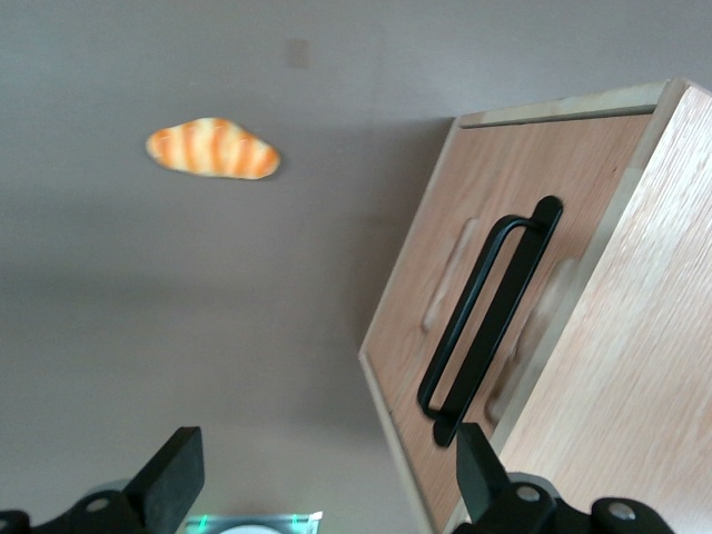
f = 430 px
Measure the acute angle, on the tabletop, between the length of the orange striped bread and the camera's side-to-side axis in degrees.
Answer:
5 deg.
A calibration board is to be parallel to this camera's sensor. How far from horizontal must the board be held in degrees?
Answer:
19 deg.
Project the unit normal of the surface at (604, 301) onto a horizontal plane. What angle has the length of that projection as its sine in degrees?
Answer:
0 deg.
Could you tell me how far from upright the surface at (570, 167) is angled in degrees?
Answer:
2 deg.
